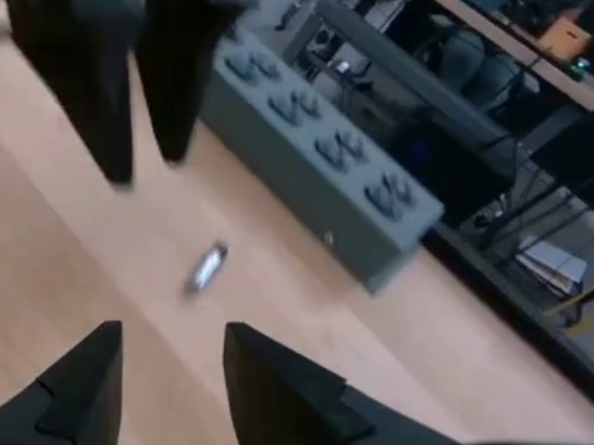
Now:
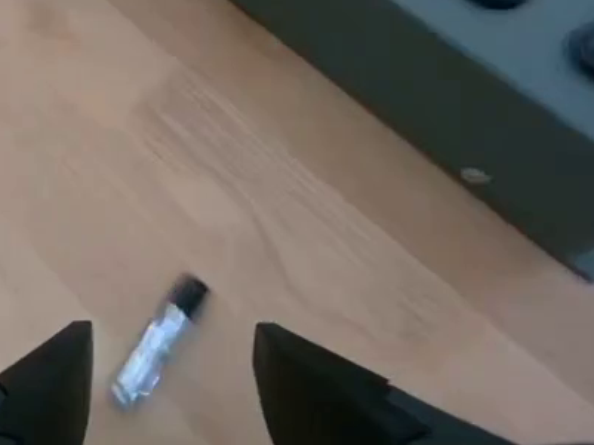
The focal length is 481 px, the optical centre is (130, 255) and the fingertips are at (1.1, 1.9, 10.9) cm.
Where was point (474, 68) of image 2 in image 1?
[333, 189]
